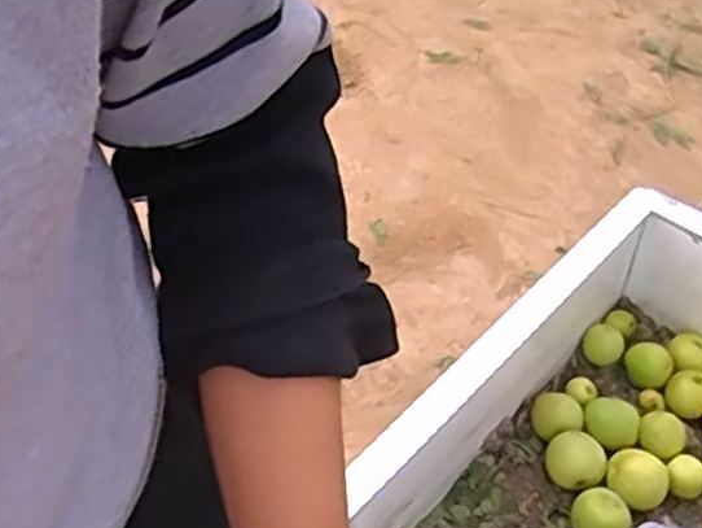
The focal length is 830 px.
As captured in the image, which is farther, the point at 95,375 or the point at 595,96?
the point at 595,96

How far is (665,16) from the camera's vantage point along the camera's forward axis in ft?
6.35

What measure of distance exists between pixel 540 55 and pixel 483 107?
0.23 m

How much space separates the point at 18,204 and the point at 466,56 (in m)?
1.81

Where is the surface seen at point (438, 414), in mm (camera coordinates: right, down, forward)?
(52, 88, 494)

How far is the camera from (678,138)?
5.603ft

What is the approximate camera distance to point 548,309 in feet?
1.75

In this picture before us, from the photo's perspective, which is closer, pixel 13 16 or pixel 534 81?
pixel 13 16

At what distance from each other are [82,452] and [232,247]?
9.2 cm

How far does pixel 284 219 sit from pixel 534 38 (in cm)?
175.2

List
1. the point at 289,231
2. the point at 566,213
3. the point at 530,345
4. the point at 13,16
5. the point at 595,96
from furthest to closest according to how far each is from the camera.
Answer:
the point at 595,96 > the point at 566,213 > the point at 530,345 > the point at 289,231 > the point at 13,16

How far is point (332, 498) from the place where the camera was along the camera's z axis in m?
0.30

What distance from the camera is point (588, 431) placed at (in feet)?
1.79

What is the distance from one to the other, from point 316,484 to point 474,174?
139.6 cm

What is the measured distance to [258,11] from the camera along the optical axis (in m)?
0.28

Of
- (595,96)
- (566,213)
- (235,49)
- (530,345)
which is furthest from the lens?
(595,96)

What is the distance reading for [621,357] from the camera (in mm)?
594

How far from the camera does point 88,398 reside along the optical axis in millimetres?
299

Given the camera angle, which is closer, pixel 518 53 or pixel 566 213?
pixel 566 213

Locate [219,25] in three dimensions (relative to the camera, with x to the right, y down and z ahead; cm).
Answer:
(-4.5, -8.2, 28.2)

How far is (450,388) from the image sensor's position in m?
0.50

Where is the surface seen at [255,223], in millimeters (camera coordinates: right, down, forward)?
(-37, -16, 324)

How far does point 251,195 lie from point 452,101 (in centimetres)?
150.3
